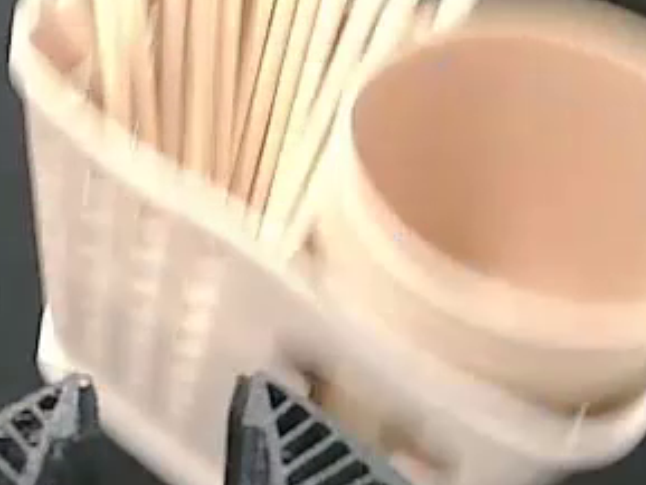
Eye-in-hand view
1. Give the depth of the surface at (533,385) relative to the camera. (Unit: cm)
Looks like 20.0 cm.
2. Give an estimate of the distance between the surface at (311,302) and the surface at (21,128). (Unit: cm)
19.2 cm
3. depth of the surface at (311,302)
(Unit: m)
Approximately 0.209 m.
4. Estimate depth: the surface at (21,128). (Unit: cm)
35.8 cm.
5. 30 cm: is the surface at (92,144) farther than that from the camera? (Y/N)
N
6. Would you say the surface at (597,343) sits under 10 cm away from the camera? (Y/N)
N
